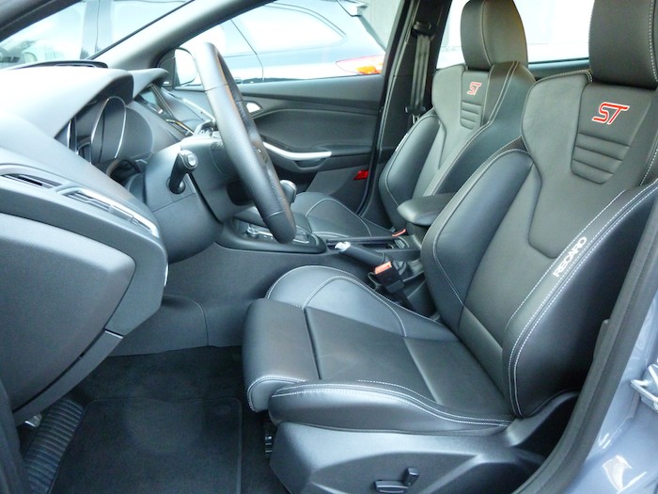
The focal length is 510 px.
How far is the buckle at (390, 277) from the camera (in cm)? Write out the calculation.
Edges: (381, 264), (396, 293)
Real span ≈ 8.3 cm
Span in the image = √((396 - 381)² + (293 - 264)²) = 33 px
Distance = focal length · real span / span in the image = 510 · 8.3 / 33 = 128.3 cm
